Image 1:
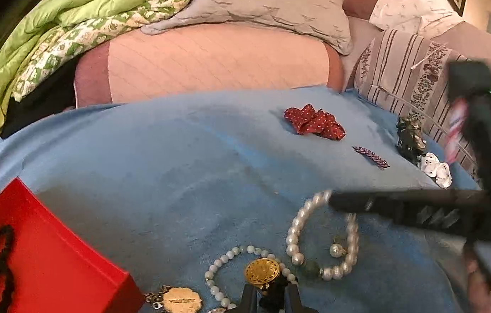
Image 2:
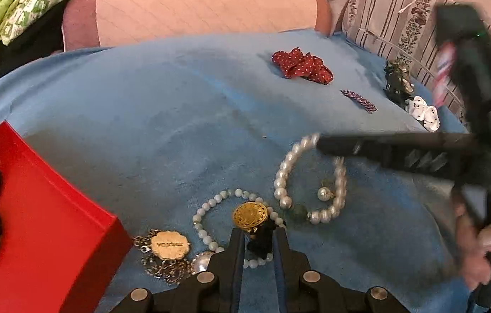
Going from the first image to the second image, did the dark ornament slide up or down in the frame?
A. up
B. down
A.
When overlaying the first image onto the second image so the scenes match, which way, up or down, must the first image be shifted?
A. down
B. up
B.
